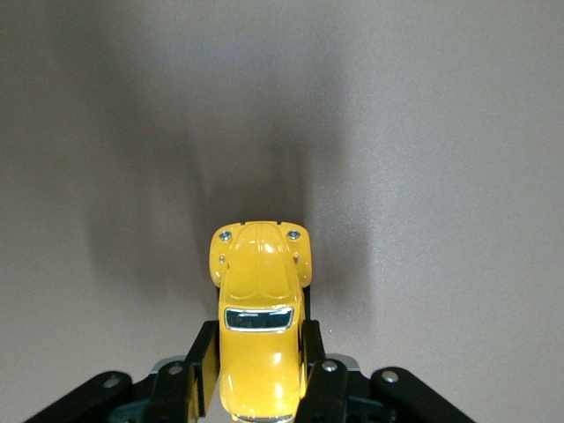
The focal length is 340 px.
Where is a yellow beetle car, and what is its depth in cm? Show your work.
Location: (260, 318)
Endpoints: (219, 322), (301, 322)
Size in pixels = 301 - 219 = 82 px
Physical size ~ 3.2 cm
Distance from the camera = focal length * physical size / size in pixels = 340 * 3.2 / 82 = 13.3 cm
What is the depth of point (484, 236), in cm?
16.4
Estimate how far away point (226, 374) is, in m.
0.135
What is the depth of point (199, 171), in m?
0.164
